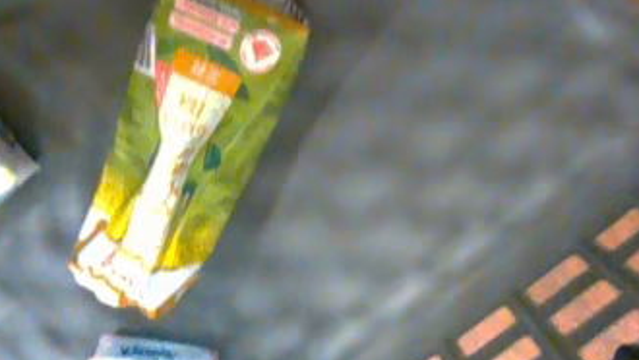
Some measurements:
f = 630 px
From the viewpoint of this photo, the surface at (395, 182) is 10.9 inches away.
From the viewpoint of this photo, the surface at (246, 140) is 9.5 inches away.
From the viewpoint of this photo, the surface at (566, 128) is 10.7 inches away.
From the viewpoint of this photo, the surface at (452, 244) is 11.2 inches away.
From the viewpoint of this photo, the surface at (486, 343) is 10.3 inches away.
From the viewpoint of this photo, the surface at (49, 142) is 10.6 inches away.
